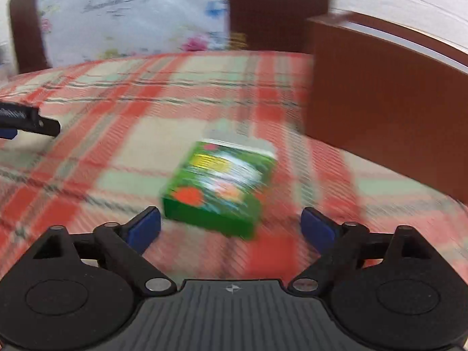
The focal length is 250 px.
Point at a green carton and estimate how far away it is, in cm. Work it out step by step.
Position in the image: (217, 191)
Edges: (178, 168), (265, 193)
Span in the image = √((265 − 178)² + (193 − 168)²) = 91 px
True span ≈ 5.8 cm
Distance from the camera = focal length × true span / span in the image = 250 × 5.8 / 91 = 15.9 cm
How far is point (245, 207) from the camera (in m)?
0.140
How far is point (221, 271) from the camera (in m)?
0.125
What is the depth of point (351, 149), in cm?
20.5
